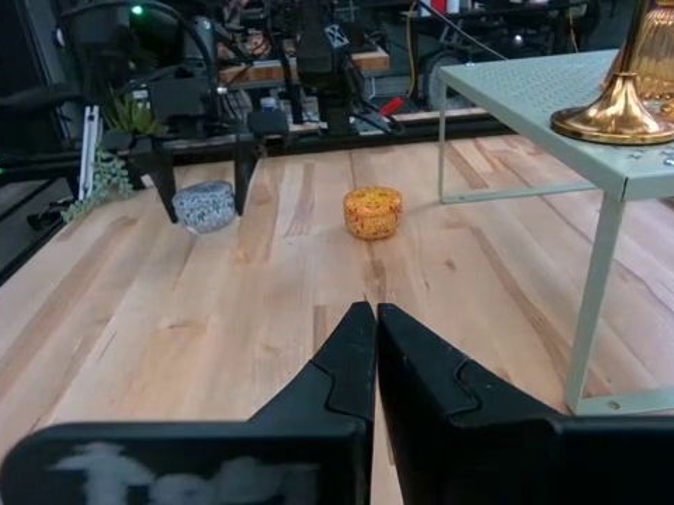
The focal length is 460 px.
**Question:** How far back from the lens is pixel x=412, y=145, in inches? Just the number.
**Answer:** 29

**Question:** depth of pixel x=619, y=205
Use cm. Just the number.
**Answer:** 21

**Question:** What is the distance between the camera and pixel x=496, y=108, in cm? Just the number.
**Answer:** 33

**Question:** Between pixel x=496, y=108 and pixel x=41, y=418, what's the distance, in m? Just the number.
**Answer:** 0.38

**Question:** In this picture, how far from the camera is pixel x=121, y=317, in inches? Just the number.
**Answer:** 16

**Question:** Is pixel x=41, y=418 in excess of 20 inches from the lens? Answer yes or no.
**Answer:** No.

